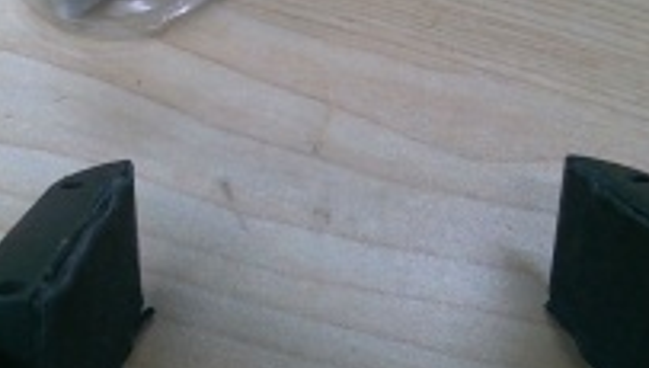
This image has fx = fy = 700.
Give the 3D distance separating the spot at pixel <43, 100> and the spot at pixel <350, 251>. Report lengths in cm. About 6.2 centimetres
The spot at pixel <305, 267> is how far from the spot at pixel <573, 187> in cm? About 4.3 centimetres
How far back from the lens is the spot at pixel <231, 56> in cm? About 13.0 centimetres
